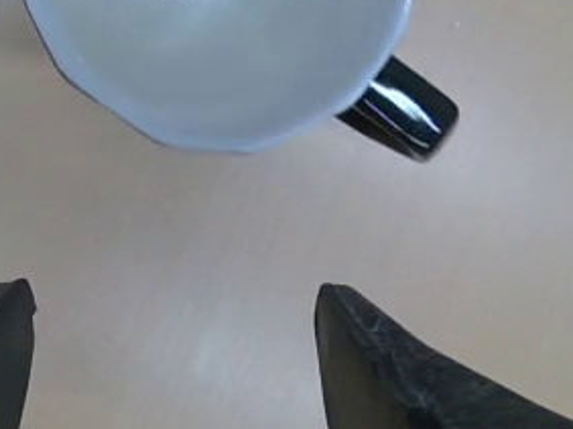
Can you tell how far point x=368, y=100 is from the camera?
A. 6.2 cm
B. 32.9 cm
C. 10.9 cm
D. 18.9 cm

D

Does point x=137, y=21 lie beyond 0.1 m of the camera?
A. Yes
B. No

A

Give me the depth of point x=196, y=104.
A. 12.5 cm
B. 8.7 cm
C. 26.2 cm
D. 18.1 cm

D

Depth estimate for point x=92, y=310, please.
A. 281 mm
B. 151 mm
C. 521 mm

A

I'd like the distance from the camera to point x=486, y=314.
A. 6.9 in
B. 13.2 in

B

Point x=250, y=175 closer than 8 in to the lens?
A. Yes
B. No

B

